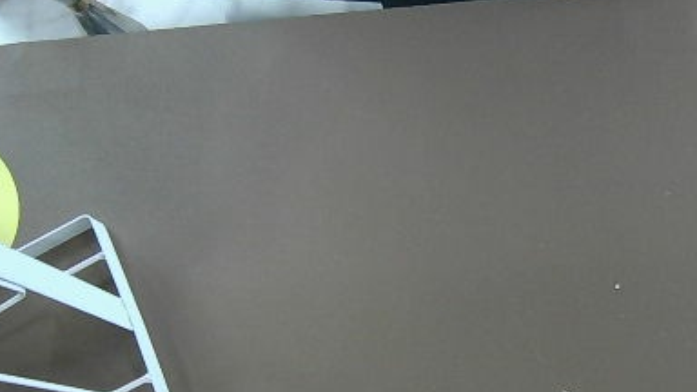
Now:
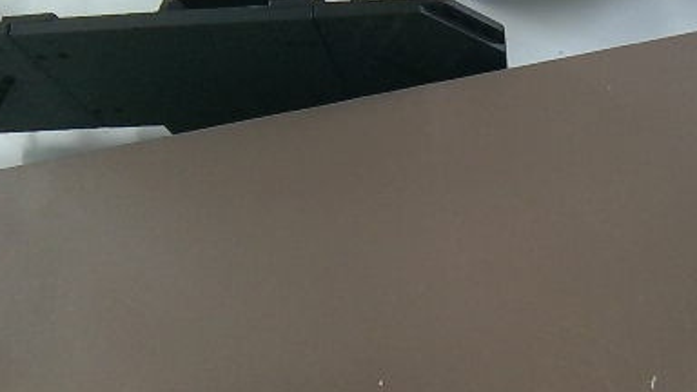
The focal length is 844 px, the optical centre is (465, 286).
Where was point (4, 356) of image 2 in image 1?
[225, 212]
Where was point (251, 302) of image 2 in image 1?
[484, 187]
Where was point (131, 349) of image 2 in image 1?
[357, 220]
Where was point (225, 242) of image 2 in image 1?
[461, 122]
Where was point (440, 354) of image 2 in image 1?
[683, 264]
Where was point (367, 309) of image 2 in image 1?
[608, 208]
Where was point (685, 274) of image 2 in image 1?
out of view
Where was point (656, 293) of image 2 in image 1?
out of view
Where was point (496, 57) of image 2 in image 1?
out of view
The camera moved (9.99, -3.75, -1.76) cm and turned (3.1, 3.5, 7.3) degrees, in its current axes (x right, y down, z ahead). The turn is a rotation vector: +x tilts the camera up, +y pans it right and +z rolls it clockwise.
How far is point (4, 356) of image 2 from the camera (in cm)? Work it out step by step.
In image 1: (225, 212)
Lens distortion: small
Corrected for the turn = (225, 212) rotated by (-3.1, -3.5, -7.3) degrees = (164, 292)
Disparity in x = 164 - 4 = 160 px
Pixels from centre = 164 - 465 = -301 px
Depth = (focal length * move right - pixels from centre * move ahead) / disparity = (844 * 9.99 - (-301) * (-1.76)) / 160 = (8431.56 - 529.76) / 160 = 7901.8 / 160 = 49.4 cm
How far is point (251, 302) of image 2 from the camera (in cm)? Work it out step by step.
In image 1: (484, 187)
Lens distortion: small
Corrected for the turn = (484, 187) rotated by (-3.1, -3.5, -7.3) degrees = (423, 235)
Disparity in x = 423 - 251 = 172 px
Pixels from centre = 423 - 465 = -42 px
Depth = (focal length * move right - pixels from centre * move ahead) / disparity = (844 * 9.99 - (-42) * (-1.76)) / 172 = (8431.56 - 73.92) / 172 = 8357.64 / 172 = 48.6 cm
